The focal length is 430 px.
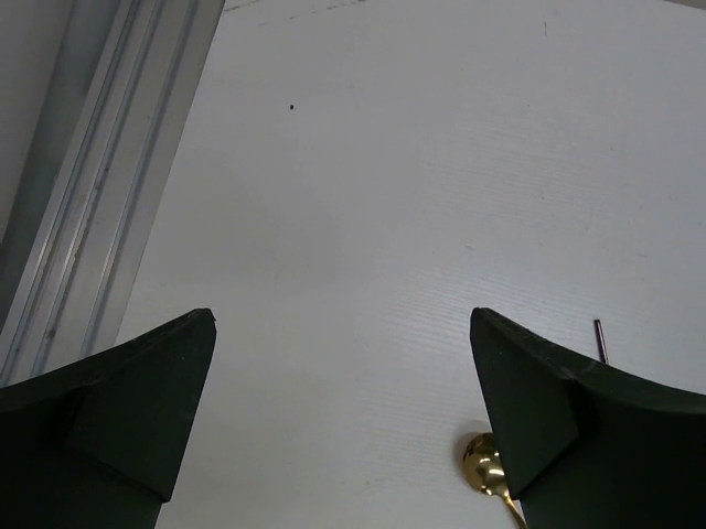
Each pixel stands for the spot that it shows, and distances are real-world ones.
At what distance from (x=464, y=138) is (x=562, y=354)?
0.307m

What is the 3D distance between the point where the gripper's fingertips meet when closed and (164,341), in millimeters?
57

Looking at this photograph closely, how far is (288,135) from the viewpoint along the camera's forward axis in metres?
0.357

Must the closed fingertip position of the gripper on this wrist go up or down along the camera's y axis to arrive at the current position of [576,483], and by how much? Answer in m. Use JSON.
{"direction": "down", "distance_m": 0.023}

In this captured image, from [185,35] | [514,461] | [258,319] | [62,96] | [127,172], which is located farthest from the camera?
[62,96]

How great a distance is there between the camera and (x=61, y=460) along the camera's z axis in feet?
0.243

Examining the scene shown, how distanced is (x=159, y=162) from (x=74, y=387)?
1.030 feet

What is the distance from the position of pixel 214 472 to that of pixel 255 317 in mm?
110

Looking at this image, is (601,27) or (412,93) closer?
(412,93)

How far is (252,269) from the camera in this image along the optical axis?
330 millimetres

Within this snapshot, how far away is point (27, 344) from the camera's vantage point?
12.89 inches

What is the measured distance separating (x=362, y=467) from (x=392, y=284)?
0.442 feet

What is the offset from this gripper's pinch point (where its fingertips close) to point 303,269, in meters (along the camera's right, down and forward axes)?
(-0.034, -0.017, 0.184)

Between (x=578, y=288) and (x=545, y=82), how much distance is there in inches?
7.54

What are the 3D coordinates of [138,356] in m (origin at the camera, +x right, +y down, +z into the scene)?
(-0.051, 0.020, 0.101)

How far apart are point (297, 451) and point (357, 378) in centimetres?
6.6

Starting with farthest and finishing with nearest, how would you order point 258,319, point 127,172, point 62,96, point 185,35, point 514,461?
1. point 62,96
2. point 185,35
3. point 127,172
4. point 258,319
5. point 514,461

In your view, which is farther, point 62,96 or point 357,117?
point 62,96

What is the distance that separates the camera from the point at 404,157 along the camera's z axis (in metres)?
0.362

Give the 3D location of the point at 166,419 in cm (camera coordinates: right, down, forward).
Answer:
(-5.0, 3.9, 11.3)

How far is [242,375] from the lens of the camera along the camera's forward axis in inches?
12.28

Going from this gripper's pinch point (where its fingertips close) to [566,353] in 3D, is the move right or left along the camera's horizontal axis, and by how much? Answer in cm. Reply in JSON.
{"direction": "right", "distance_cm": 5.5}

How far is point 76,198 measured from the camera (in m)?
0.353

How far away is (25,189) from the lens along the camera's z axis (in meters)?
0.391

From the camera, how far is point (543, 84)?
390mm

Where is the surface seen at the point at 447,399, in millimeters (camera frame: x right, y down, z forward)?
(68, 96, 321)

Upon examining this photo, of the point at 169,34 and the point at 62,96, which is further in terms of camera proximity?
the point at 62,96
